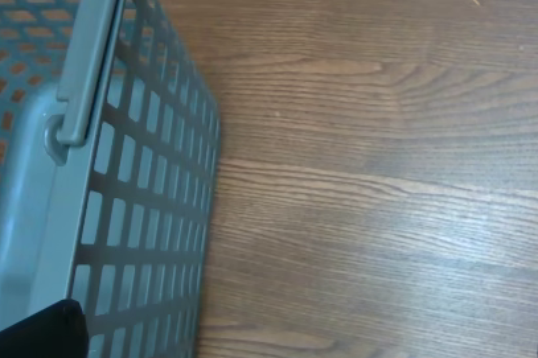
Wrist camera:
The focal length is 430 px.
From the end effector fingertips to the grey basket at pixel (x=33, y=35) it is 0.448 m.
